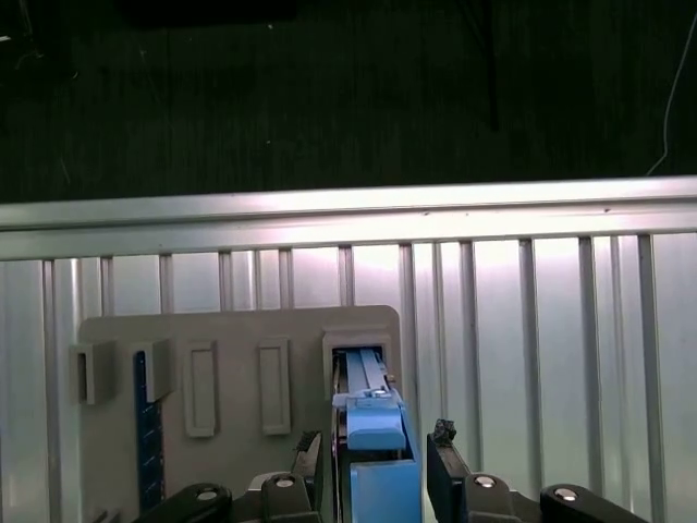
true distance point [65, 47] to point [180, 126]: 356 mm.
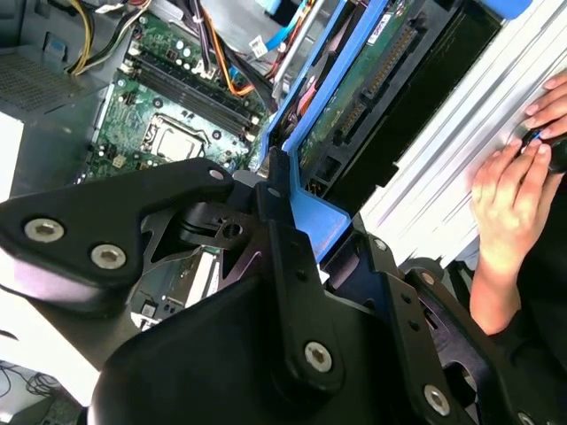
true distance point [269, 205] to point [63, 113]: 309 mm.
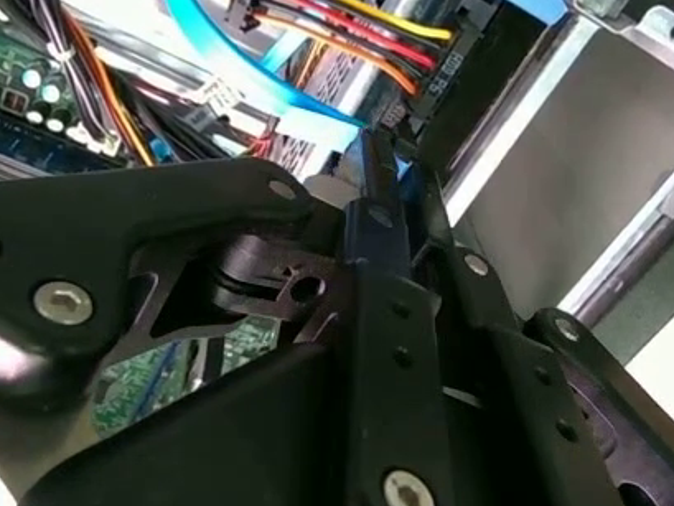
true distance point [28, 447] to point [307, 399]: 31 mm.
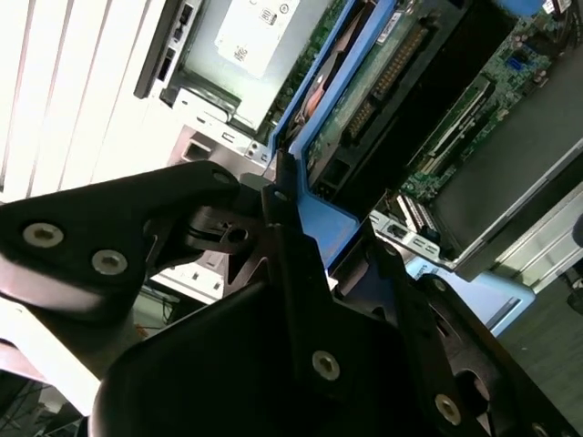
true distance point [110, 235] to point [109, 275]: 11 mm.
